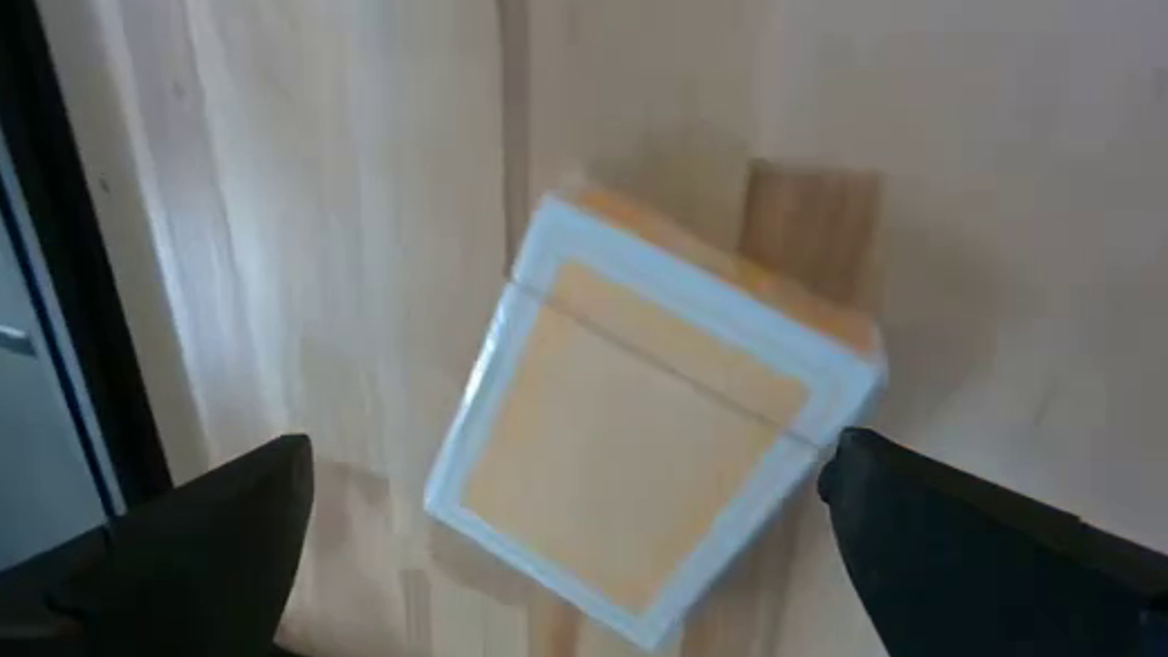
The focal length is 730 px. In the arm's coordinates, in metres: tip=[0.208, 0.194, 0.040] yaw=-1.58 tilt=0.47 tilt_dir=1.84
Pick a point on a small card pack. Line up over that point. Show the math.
Small card pack: pixel (651, 418)
Where the gripper would land: (638, 355)
Gap right in the image: about 0.003 m
Gap up in the image: about -0.014 m
Image right, in the arm's axes = (cos(yaw), sin(yaw)) = (cos(-1.58), sin(-1.58)) = (-0.009, -1.000)
Image up, in the arm's axes = (-sin(yaw), cos(yaw)) = (1.000, -0.009)
Move = gap right * image right + gap up * image up = 0.003 * (-0.009, -1.000) + (-0.014) * (1.000, -0.009) = (-0.014, -0.003) m
Target = tip + move = (0.208, 0.194) + (-0.014, -0.003) = (0.194, 0.191) m
Length of the move = sqrt((-0.014)^2 + (-0.003)^2) = 0.014 m
Lined up already (within 0.02 m)? 0.014 < 0.02, so yes
